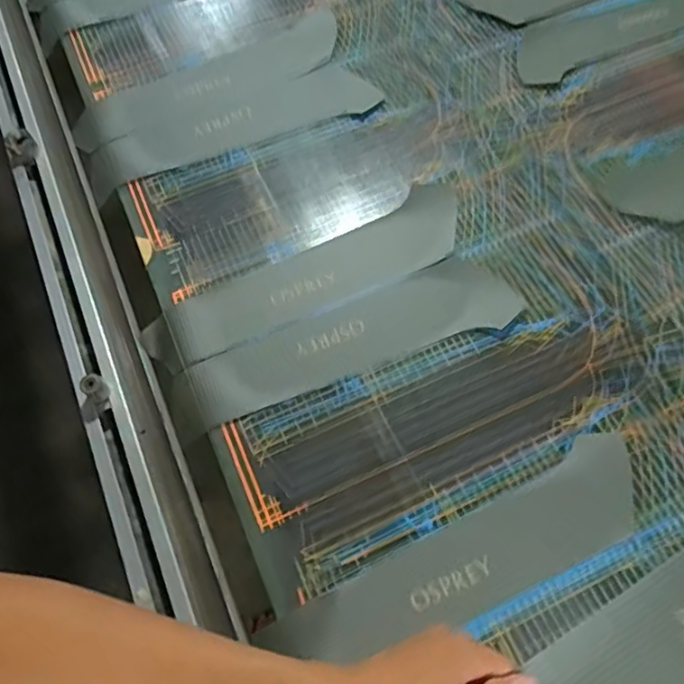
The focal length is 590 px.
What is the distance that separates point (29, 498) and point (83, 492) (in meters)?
0.12

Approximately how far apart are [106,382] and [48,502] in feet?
2.60

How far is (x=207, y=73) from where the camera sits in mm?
971

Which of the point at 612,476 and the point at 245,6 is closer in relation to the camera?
the point at 612,476

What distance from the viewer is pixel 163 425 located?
27.23 inches

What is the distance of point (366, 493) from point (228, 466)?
161mm

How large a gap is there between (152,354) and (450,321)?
1.243ft

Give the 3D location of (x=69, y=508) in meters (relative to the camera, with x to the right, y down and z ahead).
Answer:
(-0.605, 0.369, 1.319)

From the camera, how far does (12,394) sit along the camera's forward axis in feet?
5.30

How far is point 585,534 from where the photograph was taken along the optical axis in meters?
0.63

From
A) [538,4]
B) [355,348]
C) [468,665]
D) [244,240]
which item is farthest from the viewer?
[538,4]

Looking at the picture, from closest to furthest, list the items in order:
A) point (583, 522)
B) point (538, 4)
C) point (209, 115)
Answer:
point (583, 522), point (209, 115), point (538, 4)

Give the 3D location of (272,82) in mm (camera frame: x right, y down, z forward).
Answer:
(-110, -415, 951)

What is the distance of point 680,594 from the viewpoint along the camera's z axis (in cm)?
43.3

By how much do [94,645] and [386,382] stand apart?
43.2cm

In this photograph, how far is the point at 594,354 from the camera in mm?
721

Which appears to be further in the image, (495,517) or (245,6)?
(245,6)

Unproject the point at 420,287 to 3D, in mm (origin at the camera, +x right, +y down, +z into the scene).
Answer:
(101, -71, 773)

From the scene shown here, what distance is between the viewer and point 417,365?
0.72 meters

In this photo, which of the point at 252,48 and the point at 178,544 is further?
the point at 252,48

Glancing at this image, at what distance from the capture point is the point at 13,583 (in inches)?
14.09

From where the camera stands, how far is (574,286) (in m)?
0.77

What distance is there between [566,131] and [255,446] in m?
0.65
